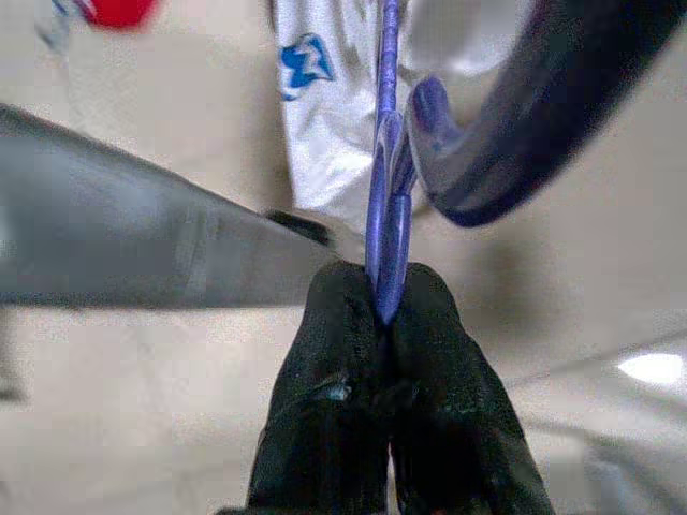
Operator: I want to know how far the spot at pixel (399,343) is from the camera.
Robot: It's about 7.1 centimetres away.
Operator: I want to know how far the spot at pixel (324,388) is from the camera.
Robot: It's about 5.9 centimetres away.
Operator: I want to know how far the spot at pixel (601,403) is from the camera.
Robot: It's about 70.2 centimetres away.
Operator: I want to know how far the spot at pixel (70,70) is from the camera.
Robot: It's about 83.3 centimetres away.
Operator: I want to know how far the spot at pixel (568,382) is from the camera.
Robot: It's about 71.0 centimetres away.
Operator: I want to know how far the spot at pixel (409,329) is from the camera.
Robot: It's about 7.1 centimetres away.
